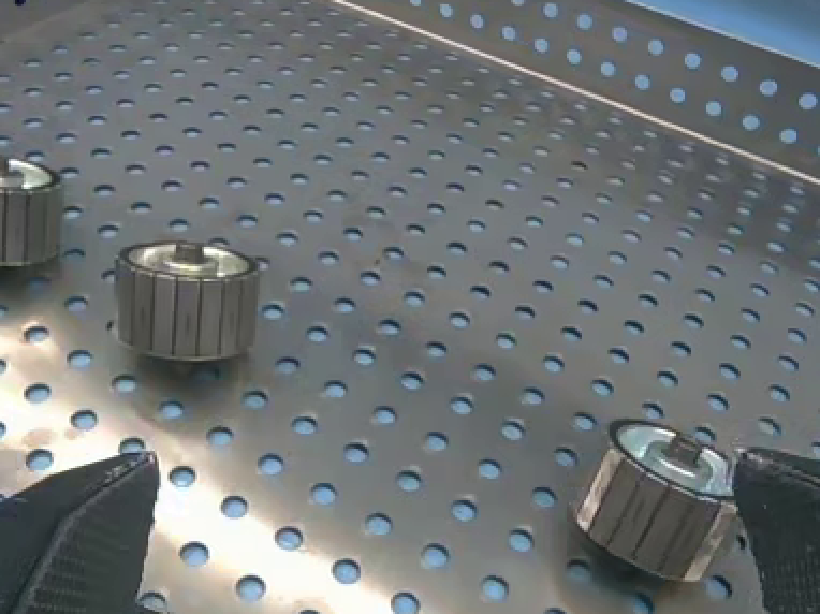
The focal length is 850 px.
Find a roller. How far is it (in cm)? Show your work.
Location: (657, 496)
Edges: (597, 475), (731, 533)
Size in pixels = √((731 - 597)² + (533 - 475)²) = 146 px
Actual size ≈ 3.3 cm
Depth = focal length × actual size / size in pixels = 850 × 3.3 / 146 = 19.2 cm
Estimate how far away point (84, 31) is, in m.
0.38
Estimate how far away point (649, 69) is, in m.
0.39
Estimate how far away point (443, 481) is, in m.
0.23
